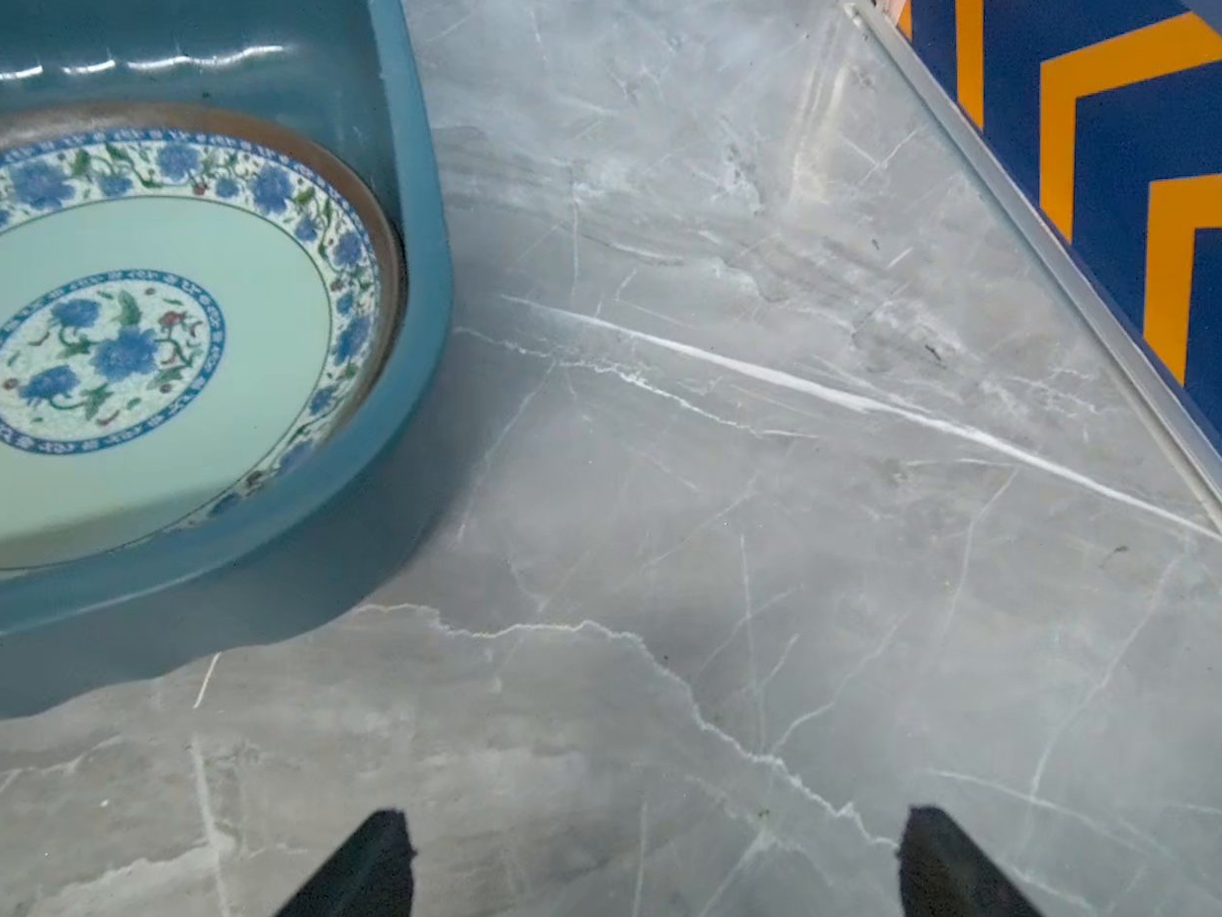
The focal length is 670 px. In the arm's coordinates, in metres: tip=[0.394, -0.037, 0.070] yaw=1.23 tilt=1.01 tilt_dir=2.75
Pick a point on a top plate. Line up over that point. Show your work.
Top plate: at (53, 354)
Where the gripper would land: (628, 858)
Offset right in the picture ≈ -0.143 m
Offset up in the picture ≈ 0.101 m
Picture right, in the arm's axes = (cos(yaw), sin(yaw)) = (cos(1.23), sin(1.23)) = (0.334, 0.942)
Picture up, in the arm's axes = (-sin(yaw), cos(yaw)) = (-0.942, 0.334)
Move = offset right × picture right + offset up × picture up = -0.143 × (0.334, 0.942) + 0.101 × (-0.942, 0.334) = (-0.143, -0.101) m
Target = tip + move = (0.394, -0.037) + (-0.143, -0.101) = (0.251, -0.138) m
Distance to move = √((-0.143)² + (-0.101)²) = 0.175 m
Lined up before the move (within 0.02 m)? 0.175 ≥ 0.02, so no
